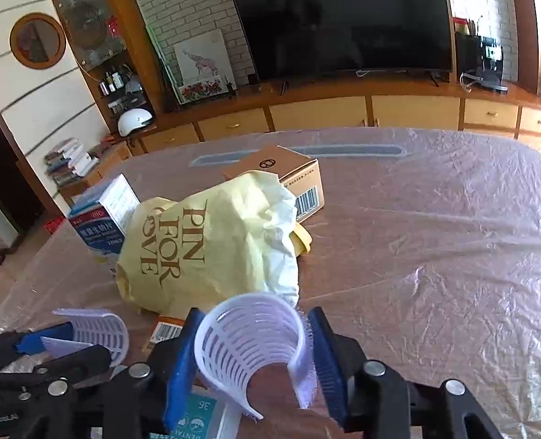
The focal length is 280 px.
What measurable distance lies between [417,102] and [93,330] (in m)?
1.66

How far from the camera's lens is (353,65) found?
143.3 centimetres

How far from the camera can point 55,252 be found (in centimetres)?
28.1

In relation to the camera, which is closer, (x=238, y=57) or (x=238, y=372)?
(x=238, y=372)

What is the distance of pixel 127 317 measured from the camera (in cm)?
18.2

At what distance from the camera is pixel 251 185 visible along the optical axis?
16.5 centimetres

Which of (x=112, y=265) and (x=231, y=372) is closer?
(x=231, y=372)

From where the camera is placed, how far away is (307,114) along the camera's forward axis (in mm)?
1501

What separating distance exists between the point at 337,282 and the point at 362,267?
2.0cm

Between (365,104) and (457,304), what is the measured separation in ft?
4.91

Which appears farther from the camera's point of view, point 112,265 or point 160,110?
point 160,110

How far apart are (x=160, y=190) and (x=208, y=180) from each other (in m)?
0.07

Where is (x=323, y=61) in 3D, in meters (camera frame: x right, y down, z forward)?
(0.317, -0.937, 1.447)

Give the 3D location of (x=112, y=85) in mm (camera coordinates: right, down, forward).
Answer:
(-1229, -1112, 1806)

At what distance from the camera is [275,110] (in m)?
1.52

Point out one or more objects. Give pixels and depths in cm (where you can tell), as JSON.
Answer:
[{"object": "cardboard box", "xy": [284, 174]}, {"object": "dark television", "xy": [340, 18], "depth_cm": 124.6}]

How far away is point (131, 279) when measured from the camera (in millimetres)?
173

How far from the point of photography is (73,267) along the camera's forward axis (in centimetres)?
24.6
